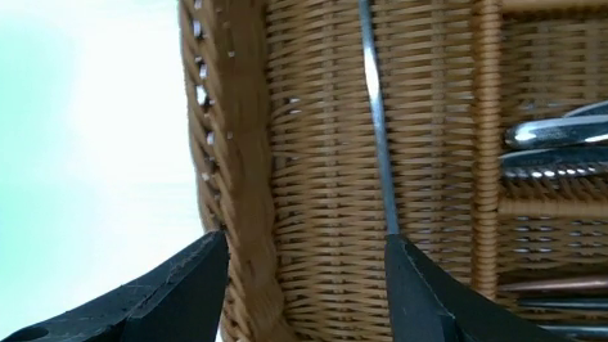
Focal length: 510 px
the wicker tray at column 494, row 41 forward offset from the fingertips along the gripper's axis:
88 millimeters
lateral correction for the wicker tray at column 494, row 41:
right by 72 millimeters
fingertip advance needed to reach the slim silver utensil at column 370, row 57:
132 millimeters
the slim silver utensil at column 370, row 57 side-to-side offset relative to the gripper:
right by 29 millimeters
